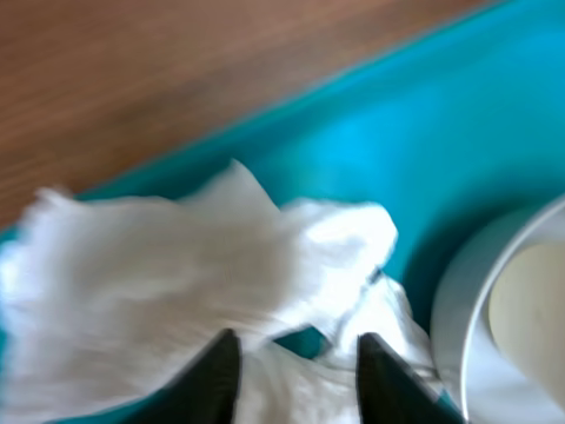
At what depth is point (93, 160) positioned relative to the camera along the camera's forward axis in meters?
0.15

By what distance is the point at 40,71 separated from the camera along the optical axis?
14.9cm

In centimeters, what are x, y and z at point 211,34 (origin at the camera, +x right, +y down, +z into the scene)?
(-2.8, -6.9, 15.1)

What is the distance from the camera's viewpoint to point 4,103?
14.9cm

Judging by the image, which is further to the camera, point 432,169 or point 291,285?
point 432,169

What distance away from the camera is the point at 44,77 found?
0.488 ft

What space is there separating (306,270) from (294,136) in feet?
0.17

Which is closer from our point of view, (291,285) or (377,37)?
(291,285)

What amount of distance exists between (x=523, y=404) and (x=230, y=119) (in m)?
0.17

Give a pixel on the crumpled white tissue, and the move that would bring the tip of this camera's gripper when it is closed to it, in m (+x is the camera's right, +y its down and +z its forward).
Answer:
(147, 283), offset (-0.048, -0.010, 0.034)

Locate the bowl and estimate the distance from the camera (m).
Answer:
(466, 318), 0.121 m

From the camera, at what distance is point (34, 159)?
0.495 feet

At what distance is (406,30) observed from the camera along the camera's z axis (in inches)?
6.05

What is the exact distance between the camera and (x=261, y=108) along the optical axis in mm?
153

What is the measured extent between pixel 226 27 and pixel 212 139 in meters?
0.05

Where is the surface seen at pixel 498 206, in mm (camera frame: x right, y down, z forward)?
(91, -2, 157)

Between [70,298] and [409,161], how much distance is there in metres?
0.13

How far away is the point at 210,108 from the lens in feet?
0.50
